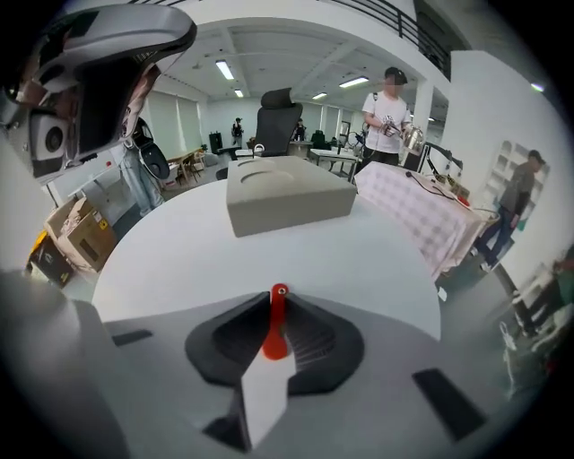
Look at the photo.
<question>For this image, is the camera closer to the spot at 342,288 or not, when compared with the box at 288,202?</question>
<answer>Yes</answer>
<question>The box at 288,202 to the spot at 229,267, how far? Use a full sentence.</question>
<answer>Taking depth into account, the box at 288,202 and the spot at 229,267 are 0.095 m apart.</answer>
<question>Compare the spot at 185,143 with the spot at 365,231: which one is closer to the camera? Use a full sentence.</question>
<answer>Of the spot at 185,143 and the spot at 365,231, nearest the camera position is the spot at 365,231.</answer>
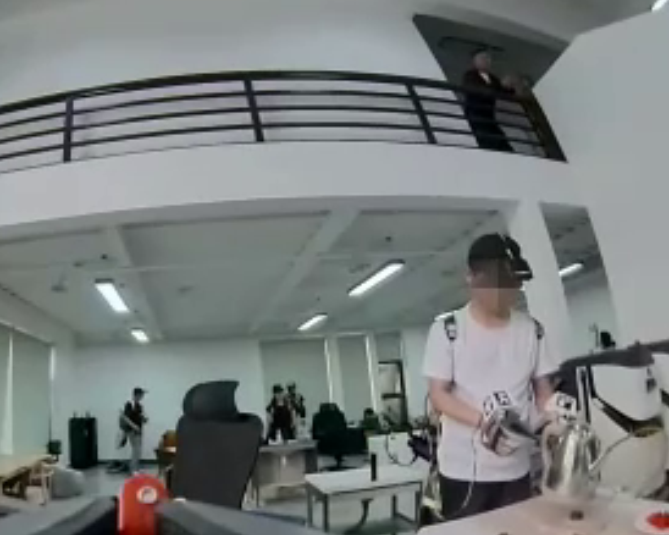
<question>For this image, is the camera closer to the spot at 340,350 or not, when compared with the spot at 28,301?</question>
<answer>No</answer>
<question>The spot at 306,6 to the spot at 255,321, how far? Use a full sentence.</question>
<answer>Taking depth into account, the spot at 306,6 and the spot at 255,321 are 3.951 m apart.</answer>
<question>Compare the spot at 32,177 with the spot at 233,23: which one is closer to the camera? Use a full sentence.</question>
<answer>Of the spot at 32,177 and the spot at 233,23, nearest the camera position is the spot at 32,177.</answer>
